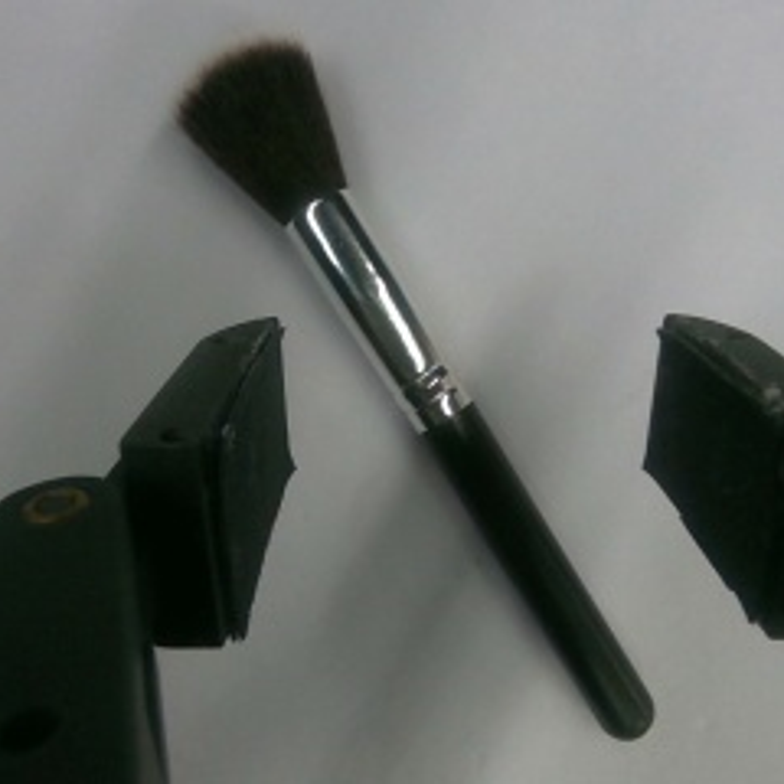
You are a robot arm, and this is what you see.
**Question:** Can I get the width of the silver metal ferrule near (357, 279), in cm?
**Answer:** 1.1 cm

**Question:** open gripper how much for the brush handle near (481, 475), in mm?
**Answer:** 11 mm

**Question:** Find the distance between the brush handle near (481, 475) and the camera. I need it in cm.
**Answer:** 13.4 cm

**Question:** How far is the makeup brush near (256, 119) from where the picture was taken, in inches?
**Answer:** 5.0 in

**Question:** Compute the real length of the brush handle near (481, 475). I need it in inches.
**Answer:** 2.8 in

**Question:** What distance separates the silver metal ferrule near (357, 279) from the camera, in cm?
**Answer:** 12.8 cm

